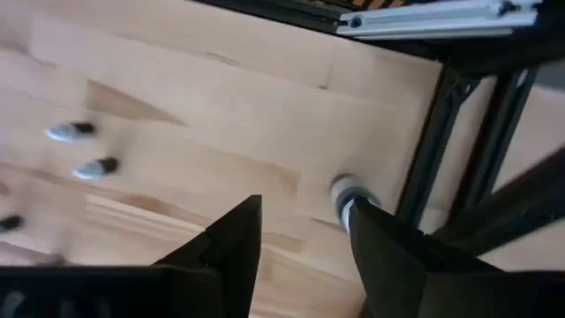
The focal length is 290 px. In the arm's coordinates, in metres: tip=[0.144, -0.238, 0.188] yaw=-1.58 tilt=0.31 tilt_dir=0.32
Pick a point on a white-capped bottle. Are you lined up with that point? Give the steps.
White-capped bottle: at (342, 189)
Going straight down, the gripper lands at: (314, 170)
Gap right in the picture ≈ 0.027 m
Gap up in the picture ≈ -0.018 m
Picture right, in the arm's axes = (cos(yaw), sin(yaw)) = (cos(-1.58), sin(-1.58)) = (-0.009, -1.000)
Picture up, in the arm's axes = (-sin(yaw), cos(yaw)) = (1.000, -0.009)
Move = gap right × picture right + gap up × picture up = 0.027 × (-0.009, -1.000) + (-0.018) × (1.000, -0.009) = (-0.018, -0.027) m
Target = tip + move = (0.144, -0.238) + (-0.018, -0.027) = (0.126, -0.265) m
Distance to move = √((-0.018)² + (-0.027)²) = 0.032 m
Lined up (within 0.02 m)? 0.032 ≥ 0.02, so no
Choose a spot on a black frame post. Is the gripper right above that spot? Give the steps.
Black frame post: at (433, 159)
Going straight down, the gripper lands at: (314, 170)
Gap right in the picture ≈ 0.116 m
Gap up in the picture ≈ 0.012 m
Picture right, in the arm's axes = (cos(yaw), sin(yaw)) = (cos(-1.58), sin(-1.58)) = (-0.009, -1.000)
Picture up, in the arm's axes = (-sin(yaw), cos(yaw)) = (1.000, -0.009)
Move = gap right × picture right + gap up × picture up = 0.116 × (-0.009, -1.000) + 0.012 × (1.000, -0.009) = (0.011, -0.116) m
Target = tip + move = (0.144, -0.238) + (0.011, -0.116) = (0.155, -0.354) m
Distance to move = √(0.011² + (-0.116)²) = 0.117 m
Lined up (within 0.02 m)? 0.117 ≥ 0.02, so no
